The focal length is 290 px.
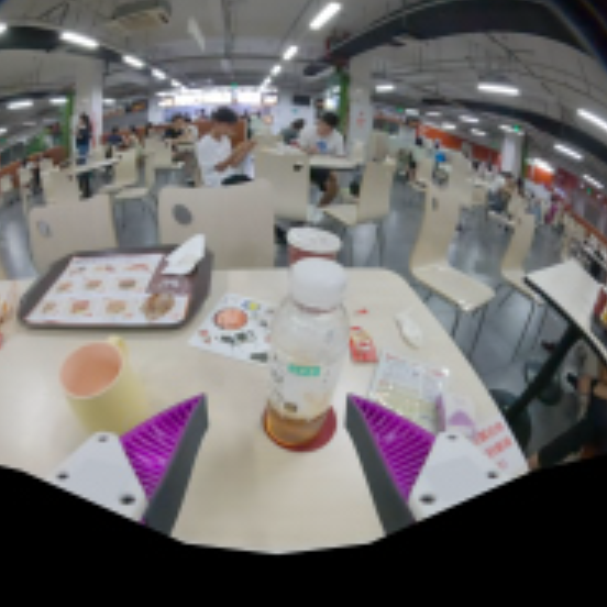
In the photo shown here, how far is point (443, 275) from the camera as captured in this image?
4.627 ft

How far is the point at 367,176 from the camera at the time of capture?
5.612 ft

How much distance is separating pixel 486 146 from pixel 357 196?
21.604ft

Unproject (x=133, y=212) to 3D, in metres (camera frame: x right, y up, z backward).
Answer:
(-2.240, 1.204, -3.220)

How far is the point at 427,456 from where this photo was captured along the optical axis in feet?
0.28

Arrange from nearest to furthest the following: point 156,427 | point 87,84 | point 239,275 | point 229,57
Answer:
point 156,427
point 239,275
point 87,84
point 229,57

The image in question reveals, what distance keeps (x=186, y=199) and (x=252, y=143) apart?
1745 mm

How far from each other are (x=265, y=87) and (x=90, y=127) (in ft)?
15.54

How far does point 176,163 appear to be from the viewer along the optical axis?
12.110 ft

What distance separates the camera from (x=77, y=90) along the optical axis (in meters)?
3.60

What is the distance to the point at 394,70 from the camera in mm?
5103

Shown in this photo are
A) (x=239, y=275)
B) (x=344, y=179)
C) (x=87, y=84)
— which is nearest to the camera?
(x=239, y=275)

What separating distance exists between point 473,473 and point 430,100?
29.093ft

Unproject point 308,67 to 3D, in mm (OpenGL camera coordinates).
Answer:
(302, 6092, -5599)

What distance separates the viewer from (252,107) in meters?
6.50

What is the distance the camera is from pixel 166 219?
736mm

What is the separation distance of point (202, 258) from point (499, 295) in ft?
9.26

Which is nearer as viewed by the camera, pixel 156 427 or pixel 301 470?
pixel 156 427

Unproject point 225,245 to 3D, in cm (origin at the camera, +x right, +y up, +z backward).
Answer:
(-23.1, 17.4, -83.4)

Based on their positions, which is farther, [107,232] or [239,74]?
[239,74]

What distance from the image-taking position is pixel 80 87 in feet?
11.81

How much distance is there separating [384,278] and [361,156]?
5378 mm
